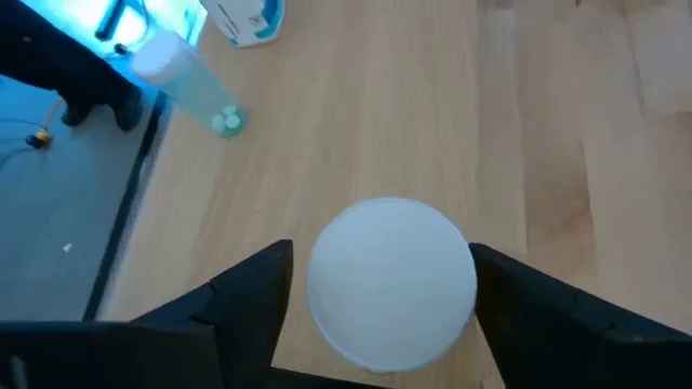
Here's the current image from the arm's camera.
Q1. In a straight line, how far is the white cap at <393, 270> from the fingertips?
A1. Around 0.023 meters.

